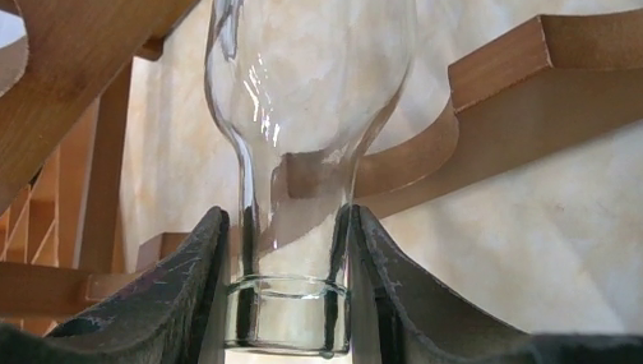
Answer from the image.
Okay, the spot at (195,70) versus the spot at (5,281): which one's closer to the camera?
Answer:
the spot at (5,281)
Check which of the spot at (51,8) and the spot at (260,128) is farther from the camera.
Answer:
the spot at (260,128)
What distance separates the spot at (301,222) from the camera? Write numbers in words.
Answer:
five inches
Straight-line distance, the spot at (578,254) to the spot at (301,222)? Write numbers in words.
Answer:
three inches
whether the spot at (578,254) is farther from the viewer than the spot at (101,125)
Answer:
nope
From the spot at (195,70), how far is the spot at (101,125)? Write numbers in words.
Answer:
three inches
